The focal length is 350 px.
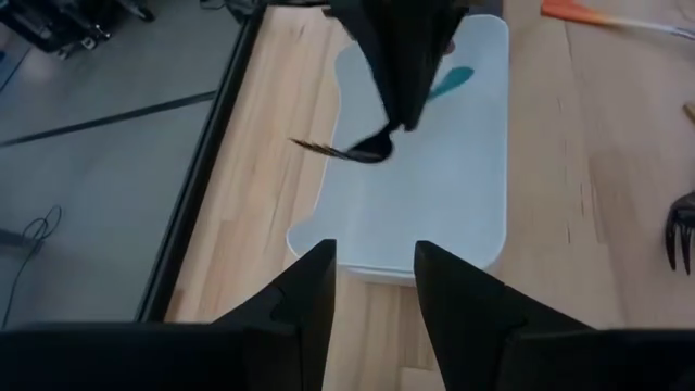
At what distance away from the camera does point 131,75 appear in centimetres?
282.3

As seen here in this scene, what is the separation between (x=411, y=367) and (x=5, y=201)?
3.65 meters

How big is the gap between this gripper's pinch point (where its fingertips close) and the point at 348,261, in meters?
0.19

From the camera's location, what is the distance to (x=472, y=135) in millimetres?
300

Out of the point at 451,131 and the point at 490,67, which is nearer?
the point at 490,67

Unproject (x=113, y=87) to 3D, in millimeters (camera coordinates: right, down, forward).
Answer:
(-1943, -918, 2859)

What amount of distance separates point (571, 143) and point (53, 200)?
10.114 ft

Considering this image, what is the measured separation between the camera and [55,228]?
87.67 inches

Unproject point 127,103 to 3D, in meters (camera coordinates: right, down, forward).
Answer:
(-1.674, -0.719, 2.622)

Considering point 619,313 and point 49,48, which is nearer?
point 619,313

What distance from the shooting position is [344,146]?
30.9 centimetres

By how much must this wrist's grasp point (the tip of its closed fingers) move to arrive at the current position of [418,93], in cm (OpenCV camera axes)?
(2.8, -7.7, 8.4)

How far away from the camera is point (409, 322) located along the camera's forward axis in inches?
10.30

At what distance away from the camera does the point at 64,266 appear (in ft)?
6.59

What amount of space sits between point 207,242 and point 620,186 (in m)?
0.38

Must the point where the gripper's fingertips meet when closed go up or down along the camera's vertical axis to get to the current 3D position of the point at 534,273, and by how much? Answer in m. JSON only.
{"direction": "down", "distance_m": 0.032}

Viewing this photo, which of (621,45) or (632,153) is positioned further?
(621,45)

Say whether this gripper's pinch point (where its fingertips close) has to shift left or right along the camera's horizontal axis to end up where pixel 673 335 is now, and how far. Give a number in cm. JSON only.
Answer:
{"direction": "right", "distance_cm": 2.3}

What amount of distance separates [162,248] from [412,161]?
284 millimetres

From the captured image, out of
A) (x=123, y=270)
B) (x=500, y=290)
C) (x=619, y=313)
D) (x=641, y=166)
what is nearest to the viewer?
(x=500, y=290)

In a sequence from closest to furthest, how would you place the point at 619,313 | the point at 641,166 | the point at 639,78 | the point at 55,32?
the point at 619,313 → the point at 641,166 → the point at 639,78 → the point at 55,32

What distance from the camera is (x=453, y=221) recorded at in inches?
10.98

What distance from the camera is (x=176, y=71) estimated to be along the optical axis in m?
2.55

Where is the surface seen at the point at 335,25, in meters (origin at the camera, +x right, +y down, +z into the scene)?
(-0.020, -0.229, 0.462)

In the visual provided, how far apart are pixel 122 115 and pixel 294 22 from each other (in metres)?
2.63

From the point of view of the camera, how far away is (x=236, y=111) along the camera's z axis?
46.7 cm

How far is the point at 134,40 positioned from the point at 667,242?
12.719 feet
